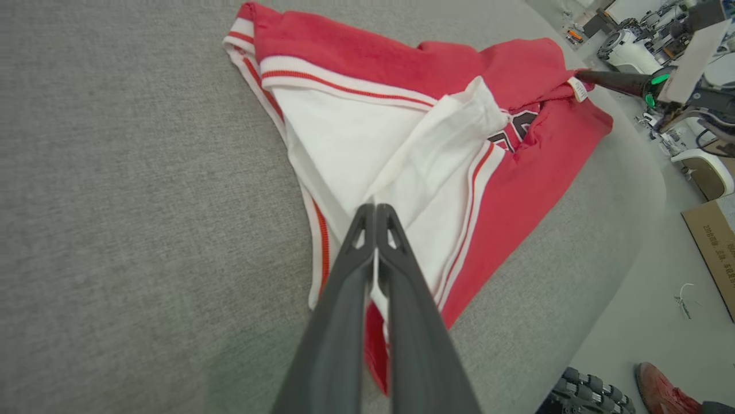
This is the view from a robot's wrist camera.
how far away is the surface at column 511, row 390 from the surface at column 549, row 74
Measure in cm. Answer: 30.5 centimeters.
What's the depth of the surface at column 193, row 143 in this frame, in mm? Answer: 133 millimeters.
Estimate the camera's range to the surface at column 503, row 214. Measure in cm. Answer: 19.8 centimeters.
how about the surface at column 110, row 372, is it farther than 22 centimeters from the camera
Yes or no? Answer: No.
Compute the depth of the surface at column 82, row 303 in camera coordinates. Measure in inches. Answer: 3.7 inches.
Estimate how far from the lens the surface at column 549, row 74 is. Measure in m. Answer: 0.299 meters.
